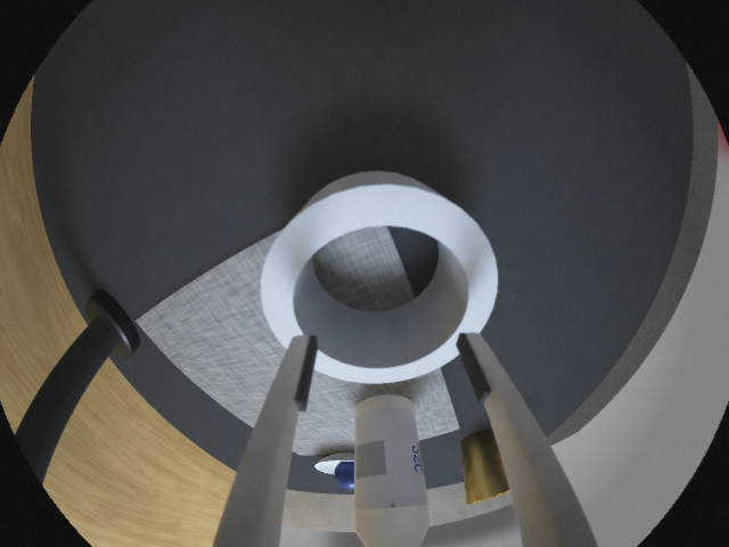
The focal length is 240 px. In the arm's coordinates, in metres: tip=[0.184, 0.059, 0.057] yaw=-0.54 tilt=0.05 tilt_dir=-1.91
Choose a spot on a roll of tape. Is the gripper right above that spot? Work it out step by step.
Roll of tape: at (394, 331)
Spot straight below the gripper: (378, 263)
Gap right in the image ≈ 0.010 m
Gap up in the image ≈ -0.034 m
Image right, in the arm's axes = (cos(yaw), sin(yaw)) = (cos(-0.54), sin(-0.54)) = (0.858, -0.514)
Image up, in the arm's axes = (-sin(yaw), cos(yaw)) = (0.514, 0.858)
Move = gap right · image right + gap up · image up = 0.010 · (0.858, -0.514) + (-0.034) · (0.514, 0.858) = (-0.009, -0.034) m
Target = tip + move = (0.184, 0.059) + (-0.009, -0.034) = (0.175, 0.025) m
Distance to move = √((-0.009)² + (-0.034)²) = 0.035 m
Lined up (within 0.02 m)? 0.035 ≥ 0.02, so no
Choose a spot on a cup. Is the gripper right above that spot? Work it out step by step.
Cup: at (482, 467)
Spot straight below the gripper: (378, 263)
Gap right in the image ≈ 0.161 m
Gap up in the image ≈ -0.293 m
Image right, in the arm's axes = (cos(yaw), sin(yaw)) = (cos(-0.54), sin(-0.54)) = (0.858, -0.514)
Image up, in the arm's axes = (-sin(yaw), cos(yaw)) = (0.514, 0.858)
Move = gap right · image right + gap up · image up = 0.161 · (0.858, -0.514) + (-0.293) · (0.514, 0.858) = (-0.012, -0.334) m
Target = tip + move = (0.184, 0.059) + (-0.012, -0.334) = (0.172, -0.275) m
Distance to move = √((-0.012)² + (-0.334)²) = 0.334 m
Lined up (within 0.02 m)? 0.334 ≥ 0.02, so no
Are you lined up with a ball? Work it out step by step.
Ball: at (345, 474)
Spot straight below the gripper: (378, 263)
Gap right in the image ≈ -0.037 m
Gap up in the image ≈ -0.330 m
Image right, in the arm's axes = (cos(yaw), sin(yaw)) = (cos(-0.54), sin(-0.54)) = (0.858, -0.514)
Image up, in the arm's axes = (-sin(yaw), cos(yaw)) = (0.514, 0.858)
Move = gap right · image right + gap up · image up = -0.037 · (0.858, -0.514) + (-0.330) · (0.514, 0.858) = (-0.201, -0.264) m
Target = tip + move = (0.184, 0.059) + (-0.201, -0.264) = (-0.017, -0.205) m
Distance to move = √((-0.201)² + (-0.264)²) = 0.332 m
Lined up (within 0.02 m)? 0.332 ≥ 0.02, so no
